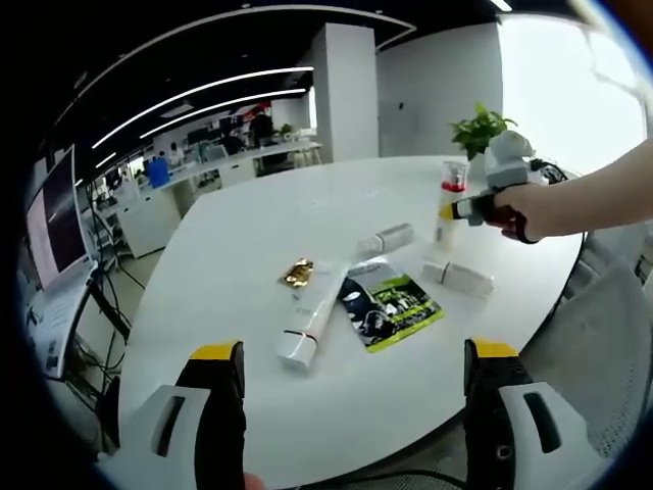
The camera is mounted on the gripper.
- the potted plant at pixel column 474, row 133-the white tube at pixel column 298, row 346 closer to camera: white tube
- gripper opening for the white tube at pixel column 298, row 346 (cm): 4.4
